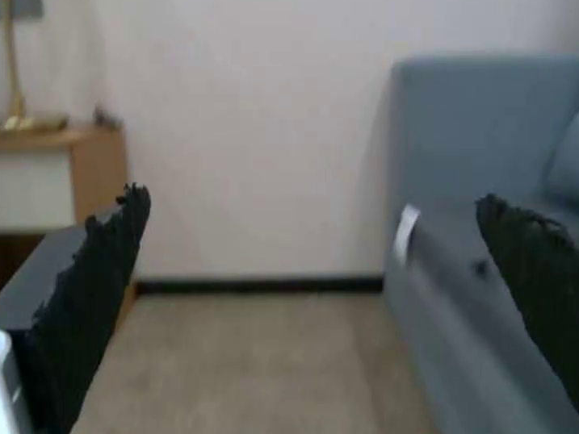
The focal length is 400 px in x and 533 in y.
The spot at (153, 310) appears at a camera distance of 1.237 m.
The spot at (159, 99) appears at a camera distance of 1.216 m.
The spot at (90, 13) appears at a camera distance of 1.166 m.
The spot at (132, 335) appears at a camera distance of 1.116 m.
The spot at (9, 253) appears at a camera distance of 1.188 m.
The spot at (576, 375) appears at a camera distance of 0.086 m.
